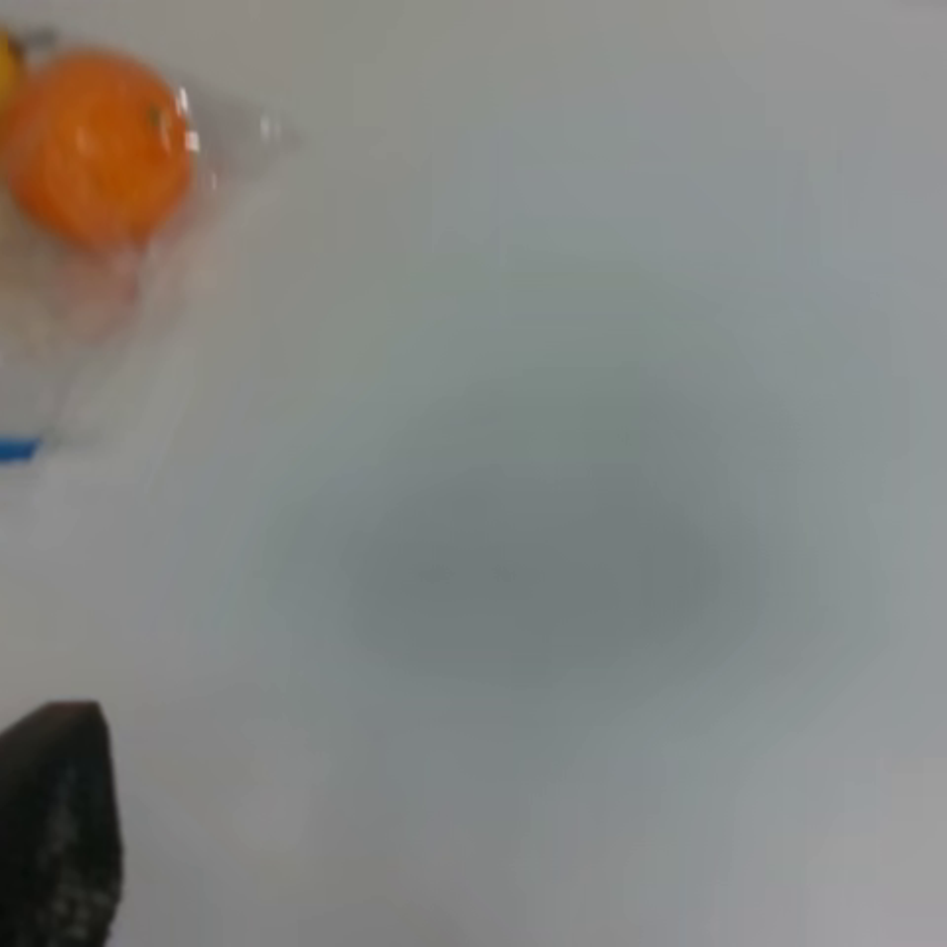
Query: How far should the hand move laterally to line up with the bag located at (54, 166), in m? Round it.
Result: 0.19 m left
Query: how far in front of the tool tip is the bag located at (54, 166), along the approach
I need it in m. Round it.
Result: 0.40 m
